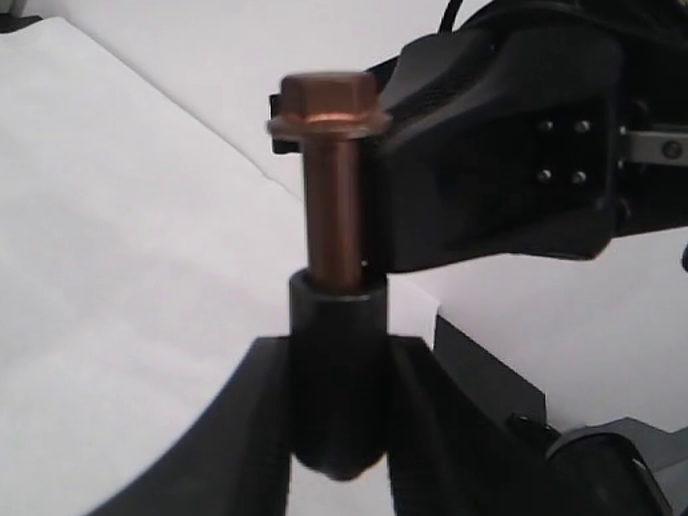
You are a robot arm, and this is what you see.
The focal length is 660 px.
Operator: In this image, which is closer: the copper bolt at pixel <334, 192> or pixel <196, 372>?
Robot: The closer one is the copper bolt at pixel <334, 192>.
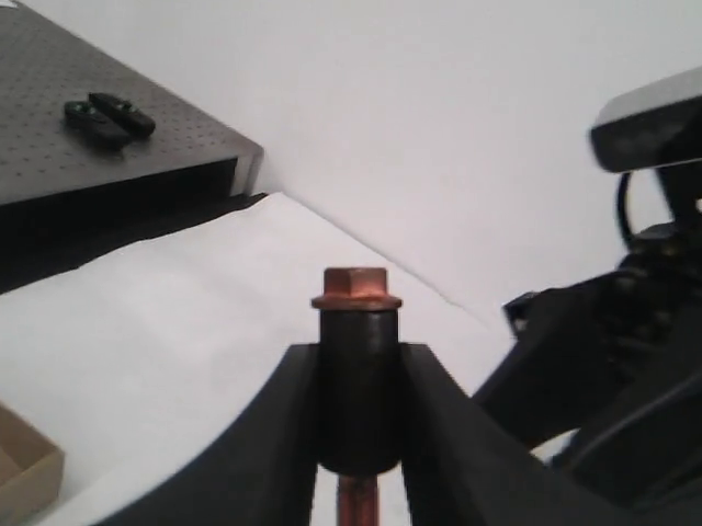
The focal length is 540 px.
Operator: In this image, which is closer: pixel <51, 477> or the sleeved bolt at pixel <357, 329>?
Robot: The closer one is the sleeved bolt at pixel <357, 329>.
